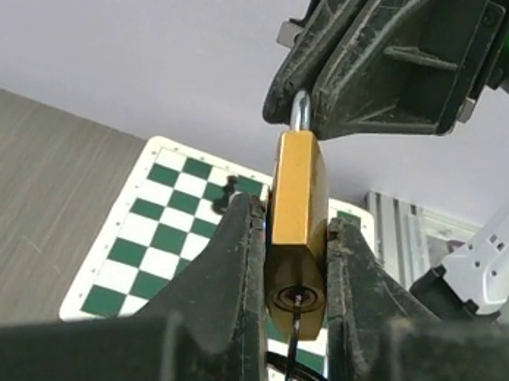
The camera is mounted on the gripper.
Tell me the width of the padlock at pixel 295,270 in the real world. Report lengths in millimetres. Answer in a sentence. To grasp the padlock at pixel 295,270, the gripper must open about 12mm.
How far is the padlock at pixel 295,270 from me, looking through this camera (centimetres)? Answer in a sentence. The range from the camera to the padlock at pixel 295,270 is 11.9cm.
